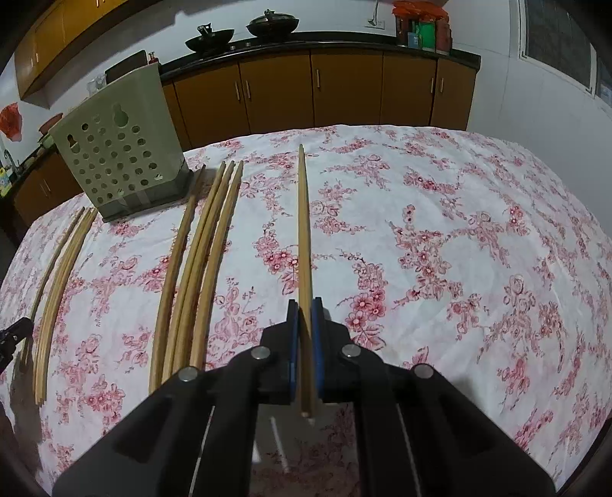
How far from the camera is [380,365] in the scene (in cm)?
7.0

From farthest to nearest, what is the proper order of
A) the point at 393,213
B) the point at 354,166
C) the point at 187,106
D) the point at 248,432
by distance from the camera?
the point at 187,106 > the point at 354,166 > the point at 393,213 > the point at 248,432

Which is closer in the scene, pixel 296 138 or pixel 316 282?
pixel 316 282

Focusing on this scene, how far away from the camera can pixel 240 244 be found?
0.173 meters

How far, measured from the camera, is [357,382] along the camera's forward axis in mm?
65

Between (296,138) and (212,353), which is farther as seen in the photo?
(296,138)

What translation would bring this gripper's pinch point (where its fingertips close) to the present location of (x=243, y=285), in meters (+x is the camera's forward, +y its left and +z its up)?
(0.019, 0.040, 0.013)

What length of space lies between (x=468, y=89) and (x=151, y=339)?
1.966m

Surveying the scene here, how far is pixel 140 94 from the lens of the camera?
12.8cm

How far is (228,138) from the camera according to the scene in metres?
1.250

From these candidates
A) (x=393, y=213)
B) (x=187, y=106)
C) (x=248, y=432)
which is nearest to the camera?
(x=248, y=432)

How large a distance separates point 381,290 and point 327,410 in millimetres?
78

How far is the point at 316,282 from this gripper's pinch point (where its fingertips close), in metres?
0.025

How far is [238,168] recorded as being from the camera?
0.240m

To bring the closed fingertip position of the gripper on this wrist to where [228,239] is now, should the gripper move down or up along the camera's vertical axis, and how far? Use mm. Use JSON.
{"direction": "up", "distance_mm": 44}

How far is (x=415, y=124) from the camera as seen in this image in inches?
50.99

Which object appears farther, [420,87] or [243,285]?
[420,87]

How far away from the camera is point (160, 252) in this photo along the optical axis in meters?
0.174

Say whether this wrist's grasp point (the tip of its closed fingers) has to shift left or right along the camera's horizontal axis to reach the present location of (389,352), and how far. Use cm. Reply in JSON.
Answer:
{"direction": "right", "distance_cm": 4.5}

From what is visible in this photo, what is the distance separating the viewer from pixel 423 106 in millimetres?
1192

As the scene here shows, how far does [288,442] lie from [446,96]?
5.958 ft

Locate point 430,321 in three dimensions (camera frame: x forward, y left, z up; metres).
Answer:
(0.121, -0.075, -0.043)

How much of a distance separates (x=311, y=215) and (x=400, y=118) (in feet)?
4.892

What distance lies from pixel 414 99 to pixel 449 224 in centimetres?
147.9

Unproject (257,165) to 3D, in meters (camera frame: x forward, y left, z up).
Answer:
(0.248, 0.052, 0.094)

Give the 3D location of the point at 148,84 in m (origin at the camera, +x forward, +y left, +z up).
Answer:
(0.133, 0.137, 0.145)

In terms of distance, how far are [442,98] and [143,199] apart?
1.731 metres
